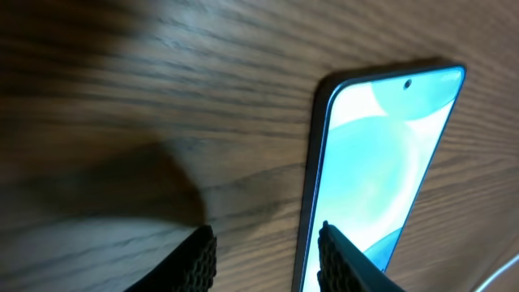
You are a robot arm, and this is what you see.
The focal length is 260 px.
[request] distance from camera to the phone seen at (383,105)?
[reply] 10.1 cm
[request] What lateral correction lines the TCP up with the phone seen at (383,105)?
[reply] 4.8 cm to the right
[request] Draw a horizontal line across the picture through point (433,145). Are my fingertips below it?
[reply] yes
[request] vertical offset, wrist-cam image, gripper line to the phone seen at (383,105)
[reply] 4.2 cm up
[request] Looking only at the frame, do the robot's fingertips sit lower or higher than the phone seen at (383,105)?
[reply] lower
